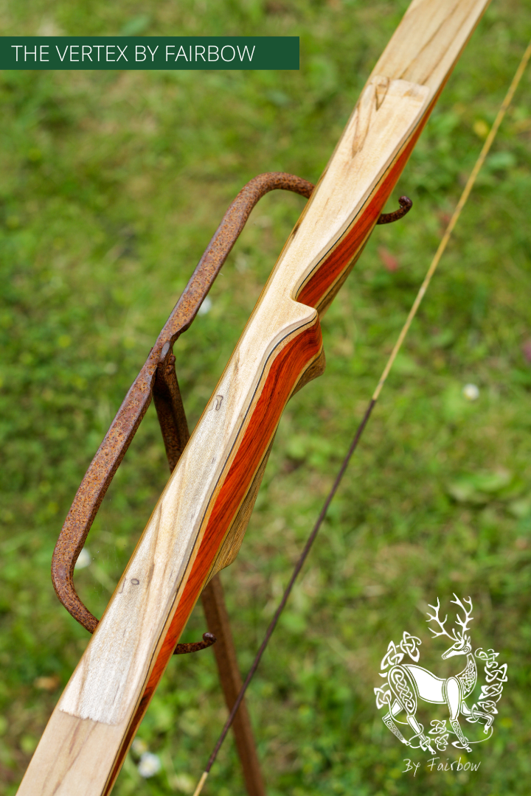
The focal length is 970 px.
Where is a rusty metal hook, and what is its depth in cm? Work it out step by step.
Pixel: (163, 395)
Endpoints: (60, 598), (274, 172)
Span in pixels = sqrt((274 - 60)**2 + (598 - 172)**2) = 477 px
True span ~ 26.0 cm
Depth = focal length * true span / span in pixels = 970 * 26.0 / 477 = 52.9 cm
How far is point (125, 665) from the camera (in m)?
0.442
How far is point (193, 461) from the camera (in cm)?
47.4
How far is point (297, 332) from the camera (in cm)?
49.7
